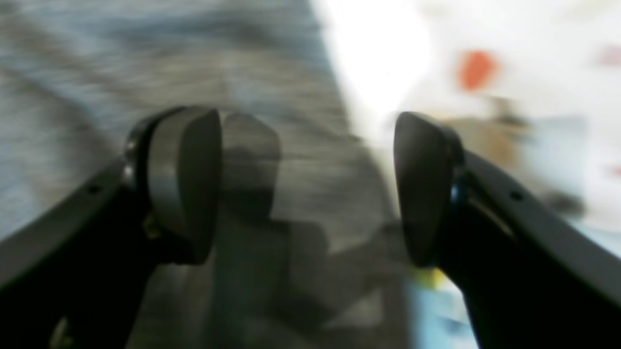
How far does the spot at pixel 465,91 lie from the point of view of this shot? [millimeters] 105
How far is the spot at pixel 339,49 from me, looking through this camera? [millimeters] 111
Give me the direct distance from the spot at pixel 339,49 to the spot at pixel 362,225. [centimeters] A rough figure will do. 5
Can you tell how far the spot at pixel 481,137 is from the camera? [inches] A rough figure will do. 4
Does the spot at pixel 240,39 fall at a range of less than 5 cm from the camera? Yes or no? No.
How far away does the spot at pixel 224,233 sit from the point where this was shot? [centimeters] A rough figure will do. 11
